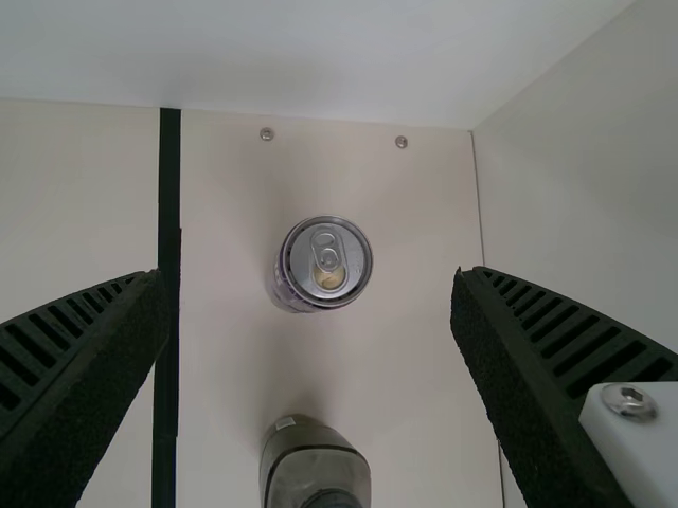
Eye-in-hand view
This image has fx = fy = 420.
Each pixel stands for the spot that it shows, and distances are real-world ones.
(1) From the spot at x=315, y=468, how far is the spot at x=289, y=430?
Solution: 65 millimetres
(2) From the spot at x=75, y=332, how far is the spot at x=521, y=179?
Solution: 386 millimetres
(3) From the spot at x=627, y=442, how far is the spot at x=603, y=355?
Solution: 22 millimetres
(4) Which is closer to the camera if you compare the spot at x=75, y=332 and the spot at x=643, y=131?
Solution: The spot at x=75, y=332
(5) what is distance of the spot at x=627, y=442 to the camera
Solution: 55 millimetres
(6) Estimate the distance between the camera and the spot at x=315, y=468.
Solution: 245 millimetres
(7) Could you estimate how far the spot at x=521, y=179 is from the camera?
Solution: 387 millimetres
